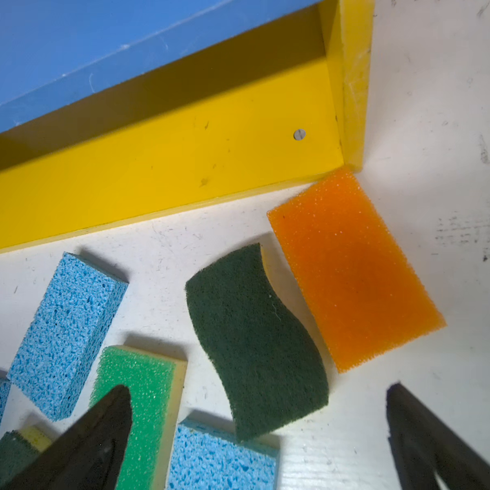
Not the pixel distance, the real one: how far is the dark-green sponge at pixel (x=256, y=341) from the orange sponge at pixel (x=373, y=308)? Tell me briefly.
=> Roughly 0.077 meters in a straight line.
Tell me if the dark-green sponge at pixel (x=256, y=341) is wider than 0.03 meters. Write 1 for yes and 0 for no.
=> 1
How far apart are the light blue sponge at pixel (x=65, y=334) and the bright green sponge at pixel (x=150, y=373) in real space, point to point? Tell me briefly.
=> I'd say 0.102 meters.
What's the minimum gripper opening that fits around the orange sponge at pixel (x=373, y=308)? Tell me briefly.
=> The orange sponge at pixel (x=373, y=308): about 0.067 meters.
